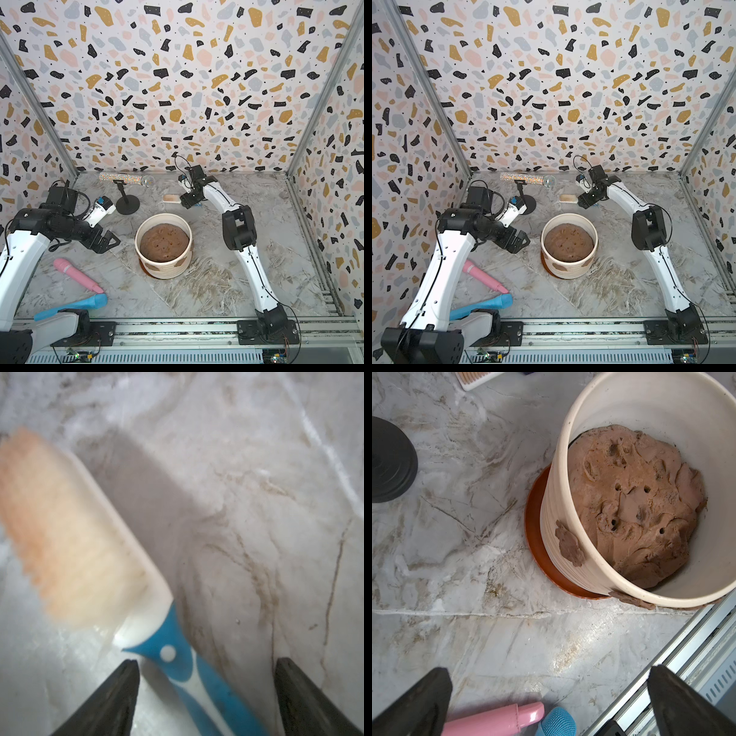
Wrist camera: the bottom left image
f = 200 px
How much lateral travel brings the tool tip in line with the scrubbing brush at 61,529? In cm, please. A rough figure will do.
left 6

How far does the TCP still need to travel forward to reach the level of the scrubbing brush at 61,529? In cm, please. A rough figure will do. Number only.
1

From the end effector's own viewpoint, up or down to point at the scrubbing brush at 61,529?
up

